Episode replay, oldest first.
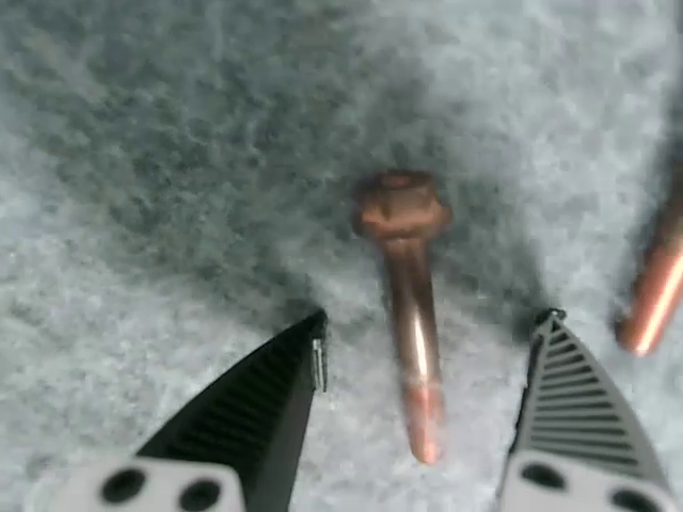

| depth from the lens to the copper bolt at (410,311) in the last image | 4.2 inches. |
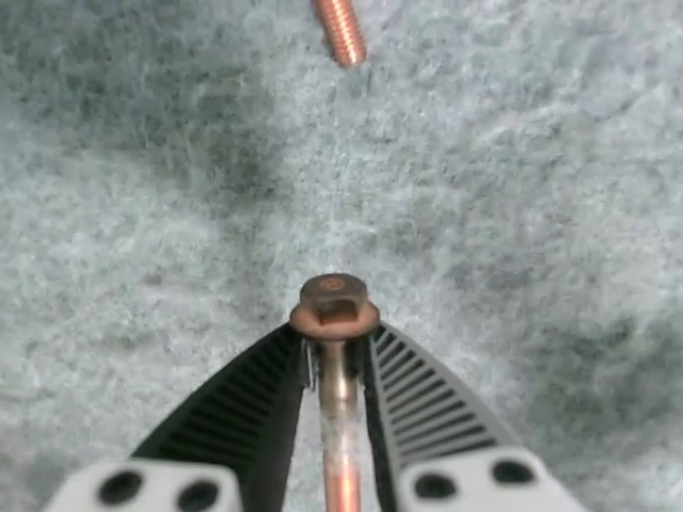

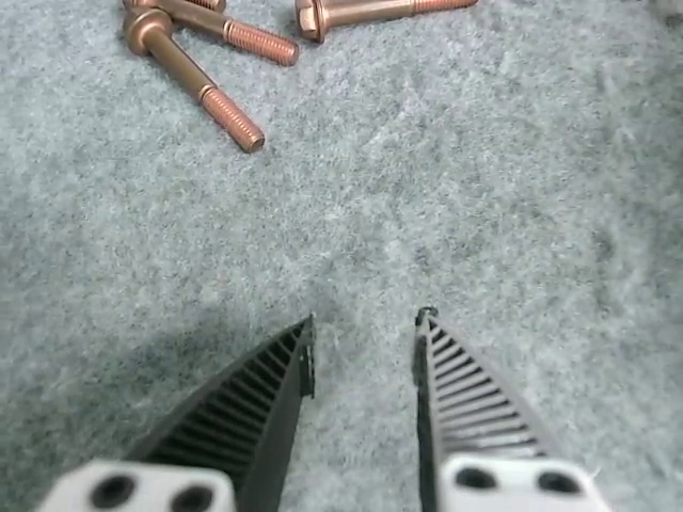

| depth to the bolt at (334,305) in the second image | 4.4 inches. |
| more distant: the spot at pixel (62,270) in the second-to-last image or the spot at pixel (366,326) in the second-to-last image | The spot at pixel (62,270) in the second-to-last image. |
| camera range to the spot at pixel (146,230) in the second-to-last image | 6.3 inches. |
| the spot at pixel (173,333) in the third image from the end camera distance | 4.3 inches. |
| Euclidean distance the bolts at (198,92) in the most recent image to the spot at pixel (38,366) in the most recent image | 4.5 inches. |
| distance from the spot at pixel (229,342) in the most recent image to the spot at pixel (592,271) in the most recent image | 5.0 inches. |
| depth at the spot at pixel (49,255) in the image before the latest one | 6.5 inches. |
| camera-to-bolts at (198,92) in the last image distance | 7.3 inches. |
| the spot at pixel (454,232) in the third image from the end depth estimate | 4.1 inches. |
